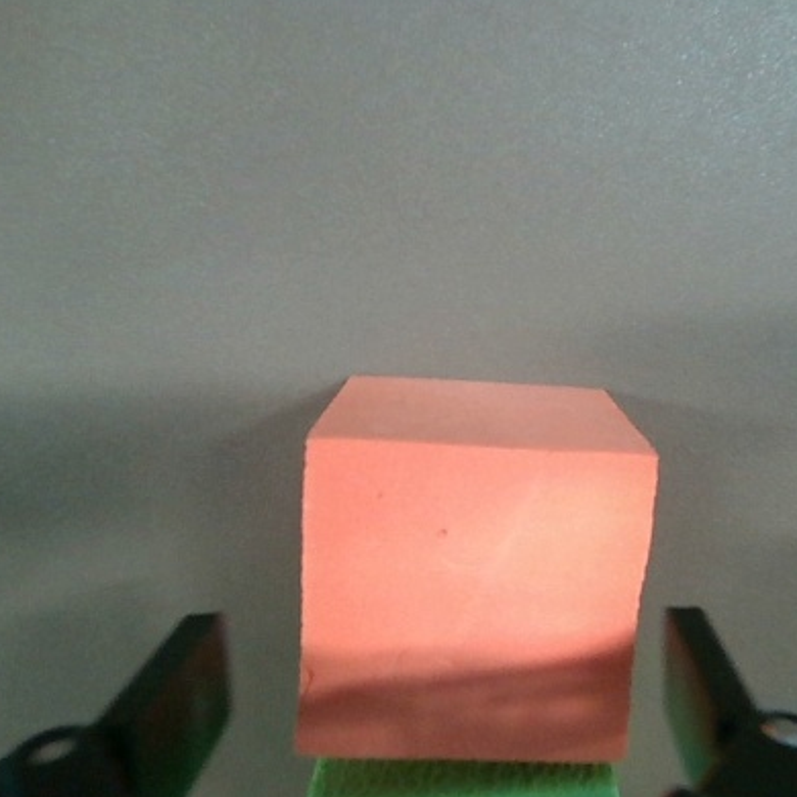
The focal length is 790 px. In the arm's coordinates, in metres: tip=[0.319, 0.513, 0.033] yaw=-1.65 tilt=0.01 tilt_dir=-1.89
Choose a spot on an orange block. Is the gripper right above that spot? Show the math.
Orange block: pixel (477, 558)
Spot straight below the gripper: (449, 624)
Offset right in the image ≈ 0.006 m
Offset up in the image ≈ 0.024 m
Image right, in the arm's axes = (cos(yaw), sin(yaw)) = (cos(-1.65), sin(-1.65)) = (-0.079, -0.997)
Image up, in the arm's axes = (-sin(yaw), cos(yaw)) = (0.997, -0.079)
Move = offset right × image right + offset up × image up = 0.006 × (-0.079, -0.997) + 0.024 × (0.997, -0.079) = (0.023, -0.008) m
New position = tip + move = (0.319, 0.513) + (0.023, -0.008) = (0.342, 0.505) m
Length of the move = √(0.023² + (-0.008)²) = 0.024 m
Lined up (within 0.02 m)? 0.024 ≥ 0.02, so no
